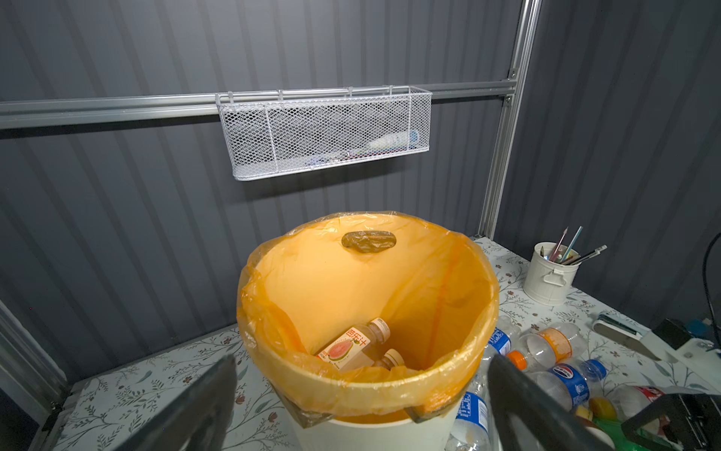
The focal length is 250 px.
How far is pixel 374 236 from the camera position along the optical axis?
0.405 meters

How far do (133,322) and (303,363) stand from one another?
22.38 inches

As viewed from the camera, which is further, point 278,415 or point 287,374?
point 278,415

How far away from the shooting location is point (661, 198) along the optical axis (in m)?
0.528

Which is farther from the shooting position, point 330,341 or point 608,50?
point 608,50

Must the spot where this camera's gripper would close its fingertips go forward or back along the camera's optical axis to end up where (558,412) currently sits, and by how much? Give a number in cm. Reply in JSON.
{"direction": "back", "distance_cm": 2.7}

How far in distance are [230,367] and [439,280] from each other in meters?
0.319

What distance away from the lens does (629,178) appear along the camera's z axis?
565 millimetres

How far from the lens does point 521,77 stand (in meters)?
0.711

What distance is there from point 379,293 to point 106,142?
20.00 inches

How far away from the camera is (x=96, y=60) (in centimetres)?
37.2

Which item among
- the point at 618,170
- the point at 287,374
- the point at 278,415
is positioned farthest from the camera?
the point at 618,170

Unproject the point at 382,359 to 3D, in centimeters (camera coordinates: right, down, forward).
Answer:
(4.0, 23.0, 46.8)

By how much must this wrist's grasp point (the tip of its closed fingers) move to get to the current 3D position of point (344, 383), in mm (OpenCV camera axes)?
(-11, 50, 81)

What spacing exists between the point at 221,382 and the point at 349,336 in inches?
14.79

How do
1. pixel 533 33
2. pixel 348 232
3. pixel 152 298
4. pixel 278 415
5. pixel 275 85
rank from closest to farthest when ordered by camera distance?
pixel 348 232 → pixel 278 415 → pixel 275 85 → pixel 152 298 → pixel 533 33

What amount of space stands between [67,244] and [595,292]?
117.4 cm

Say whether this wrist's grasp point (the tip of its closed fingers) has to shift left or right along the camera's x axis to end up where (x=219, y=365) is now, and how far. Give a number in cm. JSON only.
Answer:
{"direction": "left", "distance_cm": 4.7}

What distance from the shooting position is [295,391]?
0.185 m

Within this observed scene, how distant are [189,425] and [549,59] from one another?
2.991ft

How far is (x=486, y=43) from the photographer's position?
650mm

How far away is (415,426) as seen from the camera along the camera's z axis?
21.0cm

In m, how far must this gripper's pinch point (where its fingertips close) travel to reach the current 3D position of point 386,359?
0.393

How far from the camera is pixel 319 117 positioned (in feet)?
1.462

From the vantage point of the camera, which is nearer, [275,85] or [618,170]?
[275,85]

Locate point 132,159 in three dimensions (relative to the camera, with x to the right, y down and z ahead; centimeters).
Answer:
(-39.2, -10.7, 43.3)

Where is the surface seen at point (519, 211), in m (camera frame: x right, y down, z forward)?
(0.516, -0.045, 0.823)
